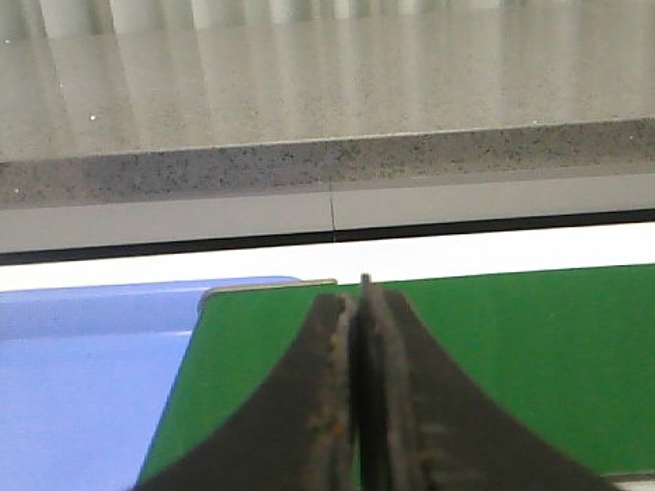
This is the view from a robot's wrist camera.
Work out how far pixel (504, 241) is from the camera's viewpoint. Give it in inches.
21.9 inches

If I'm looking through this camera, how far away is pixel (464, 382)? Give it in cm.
8.7 centimetres

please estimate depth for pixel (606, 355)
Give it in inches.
12.6 inches

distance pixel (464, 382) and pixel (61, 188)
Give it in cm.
55.0 centimetres

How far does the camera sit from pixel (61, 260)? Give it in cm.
61.7 centimetres

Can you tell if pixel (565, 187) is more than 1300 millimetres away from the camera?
nope

